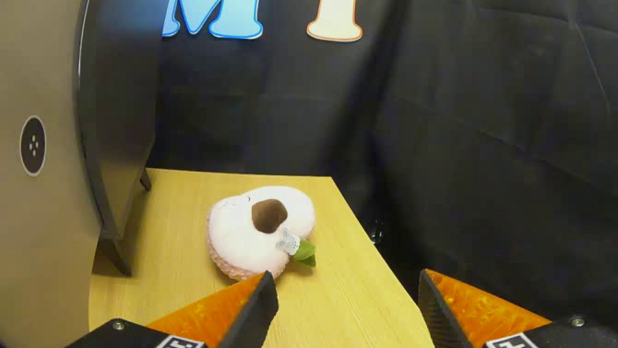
Is the point at (182, 216) more in the foreground than the pink plush doughnut-shaped toy at (259, 239)? True or false?
False.

What's the distance between the pink plush doughnut-shaped toy at (259, 239) and the point at (182, 216)? Use a full sentence.
Between the pink plush doughnut-shaped toy at (259, 239) and the point at (182, 216), the distance is 21.1 centimetres.

Distance of the point at (191, 31) relative to the point at (297, 10)? Use a full sentence.
A string stretched from the point at (297, 10) to the point at (191, 31) would measure 31.8 centimetres.

What distance separates the point at (191, 31) from the camera? Use a full sentence.
As far as I can tell, the point at (191, 31) is 67.9 centimetres from the camera.

